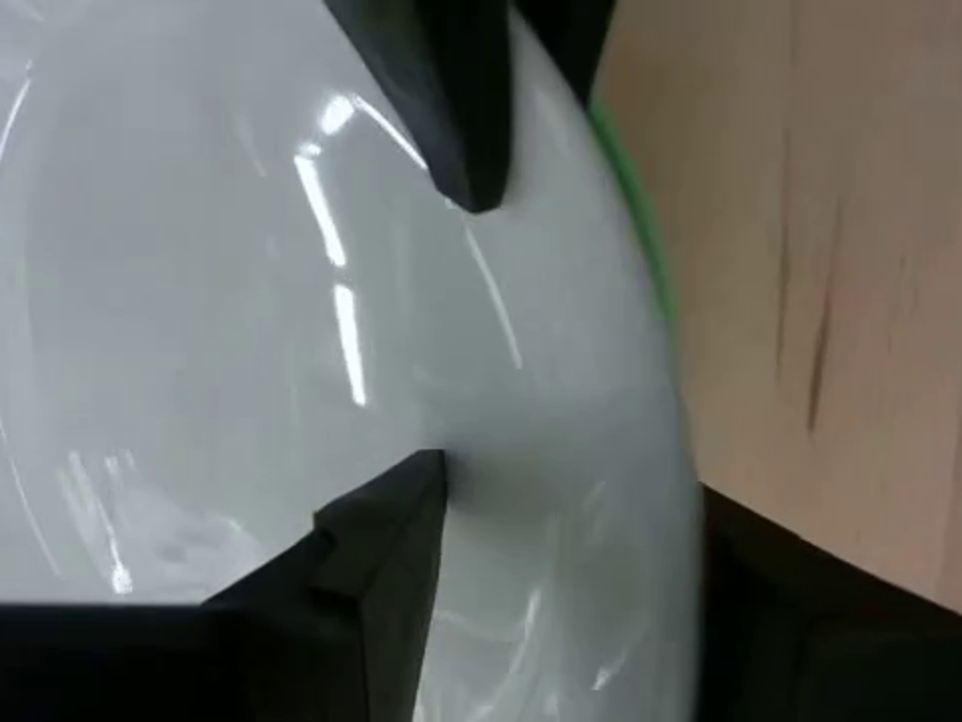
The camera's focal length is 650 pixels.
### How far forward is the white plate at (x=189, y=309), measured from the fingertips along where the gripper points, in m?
0.029

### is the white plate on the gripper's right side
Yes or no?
no

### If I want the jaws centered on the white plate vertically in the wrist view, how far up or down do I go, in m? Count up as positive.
+0.022

